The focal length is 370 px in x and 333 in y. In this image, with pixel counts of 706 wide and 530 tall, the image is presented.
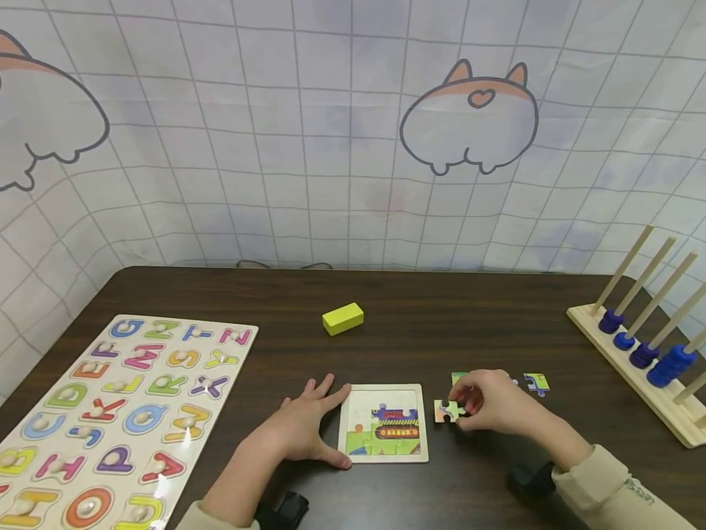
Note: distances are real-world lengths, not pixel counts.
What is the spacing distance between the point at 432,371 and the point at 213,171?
1.612 ft

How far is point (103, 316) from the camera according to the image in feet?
2.079

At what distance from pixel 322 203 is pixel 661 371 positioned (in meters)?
0.597

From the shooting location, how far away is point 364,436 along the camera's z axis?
460mm

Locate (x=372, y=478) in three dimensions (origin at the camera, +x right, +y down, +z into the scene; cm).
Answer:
(2.4, 27.4, 42.3)

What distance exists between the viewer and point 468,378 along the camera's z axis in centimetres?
43.7

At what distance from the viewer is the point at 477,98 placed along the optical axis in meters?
0.483

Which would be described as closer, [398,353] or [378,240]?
[398,353]

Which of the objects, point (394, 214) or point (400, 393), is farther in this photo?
point (394, 214)

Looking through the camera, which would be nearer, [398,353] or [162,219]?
[398,353]

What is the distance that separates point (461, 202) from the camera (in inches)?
24.23

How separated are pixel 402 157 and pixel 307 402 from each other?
0.410m

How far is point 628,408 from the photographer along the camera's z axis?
0.470 meters

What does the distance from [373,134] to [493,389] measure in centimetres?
42.5

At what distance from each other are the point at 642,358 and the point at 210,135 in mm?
749

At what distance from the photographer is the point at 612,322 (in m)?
0.560

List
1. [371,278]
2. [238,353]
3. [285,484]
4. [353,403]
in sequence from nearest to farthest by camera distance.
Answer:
[285,484] < [353,403] < [238,353] < [371,278]

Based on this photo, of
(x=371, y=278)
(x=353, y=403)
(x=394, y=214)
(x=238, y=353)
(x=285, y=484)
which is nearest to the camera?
(x=285, y=484)

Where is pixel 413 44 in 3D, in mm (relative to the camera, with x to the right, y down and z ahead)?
(77, -310, 459)

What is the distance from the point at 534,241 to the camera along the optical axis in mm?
677

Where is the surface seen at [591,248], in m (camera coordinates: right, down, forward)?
(0.462, -0.036, 0.660)

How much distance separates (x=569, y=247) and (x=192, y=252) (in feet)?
2.407

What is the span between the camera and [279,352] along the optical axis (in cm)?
58.1
